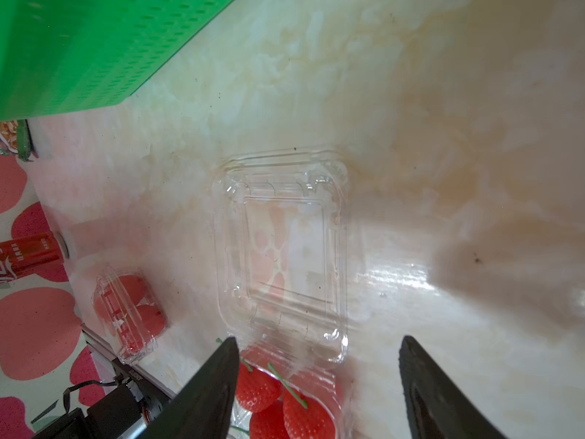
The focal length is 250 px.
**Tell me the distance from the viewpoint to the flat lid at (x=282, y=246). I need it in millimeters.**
That's 164 millimeters.

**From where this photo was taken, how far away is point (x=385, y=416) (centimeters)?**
Roughly 14.7 centimeters from the viewpoint.

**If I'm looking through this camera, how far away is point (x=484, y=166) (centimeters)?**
Point (x=484, y=166) sits about 8.9 centimeters away.

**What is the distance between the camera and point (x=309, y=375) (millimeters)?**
I'd say 153 millimeters.

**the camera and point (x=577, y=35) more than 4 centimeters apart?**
yes

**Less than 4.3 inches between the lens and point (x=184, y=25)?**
no

